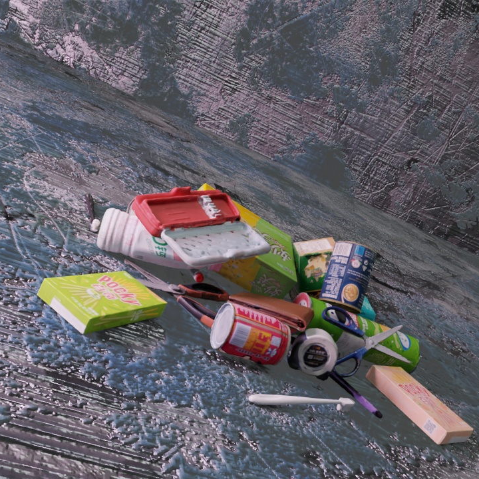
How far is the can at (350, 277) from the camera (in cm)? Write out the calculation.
Edge pixels: (357, 243), (339, 306)
Actual span ≈ 11.3 cm
Span in pixels = sqrt((357 - 339)^2 + (306 - 243)^2) = 66 px
Focal length ≈ 610 px
Distance from the camera = focal length * actual span / span in pixels = 610 * 11.3 / 66 = 104.4 cm
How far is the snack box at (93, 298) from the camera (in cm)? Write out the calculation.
Edge pixels: (50, 306), (159, 297)
Actual span ≈ 14.0 cm
Span in pixels = sqrt((159 - 50)^2 + (306 - 297)^2) = 109 px
Distance from the camera = focal length * actual span / span in pixels = 610 * 14.0 / 109 = 78.3 cm
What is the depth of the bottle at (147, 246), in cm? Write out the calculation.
Edge pixels: (96, 241), (190, 267)
Actual span ≈ 15.3 cm
Span in pixels = sqrt((190 - 96)^2 + (267 - 241)^2) = 98 px
Distance from the camera = focal length * actual span / span in pixels = 610 * 15.3 / 98 = 95.2 cm
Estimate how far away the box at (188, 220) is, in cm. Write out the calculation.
Edge pixels: (132, 204), (270, 248)
Actual span ≈ 22.7 cm
Span in pixels = sqrt((270 - 132)^2 + (248 - 204)^2) = 145 px
Distance from the camera = focal length * actual span / span in pixels = 610 * 22.7 / 145 = 95.5 cm
